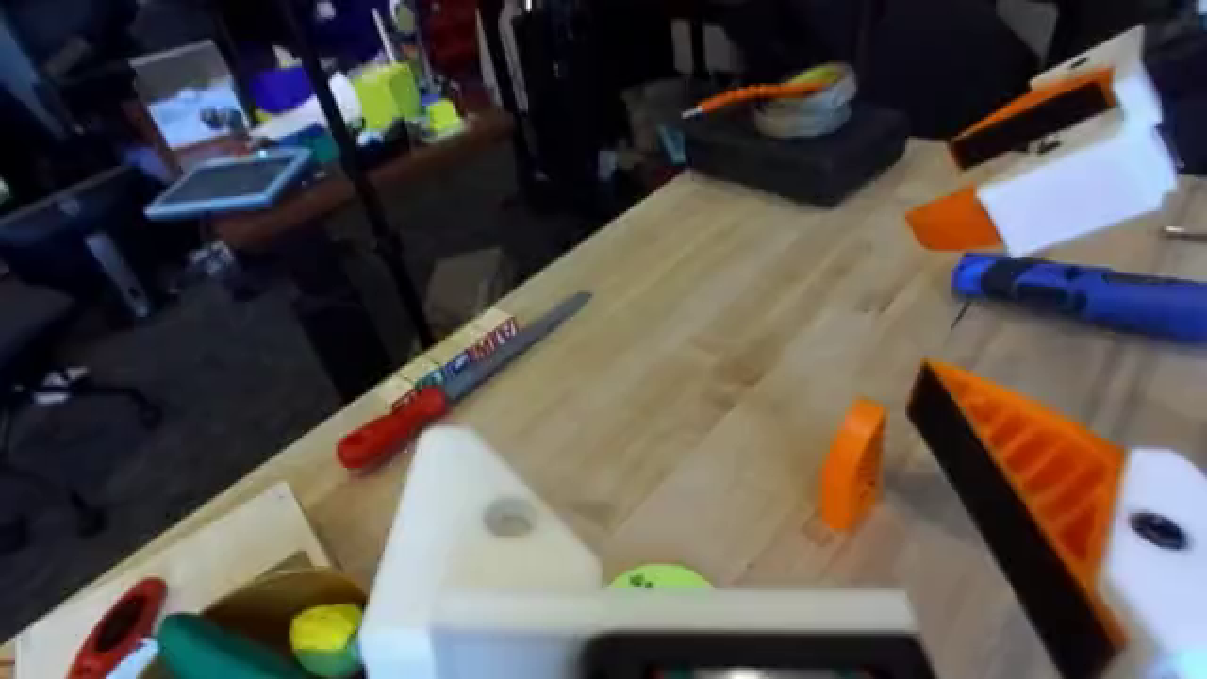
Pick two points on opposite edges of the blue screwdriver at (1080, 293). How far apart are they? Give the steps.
Physical size ~ 4.4 cm
Endpoints: (1077, 318), (1084, 266)
Apparent size = sqrt((1084 - 1077)**2 + (318 - 266)**2) = 52 px
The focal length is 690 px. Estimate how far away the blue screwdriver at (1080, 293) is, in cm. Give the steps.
Distance = focal length * physical size / apparent size = 690 * 4.4 / 52 = 58.4 cm
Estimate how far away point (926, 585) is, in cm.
42.3
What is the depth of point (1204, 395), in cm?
49.9
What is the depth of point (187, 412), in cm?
227.7
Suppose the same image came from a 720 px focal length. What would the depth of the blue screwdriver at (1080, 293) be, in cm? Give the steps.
Distance = focal length * physical size / apparent size = 720 * 4.4 / 52 = 60.9 cm
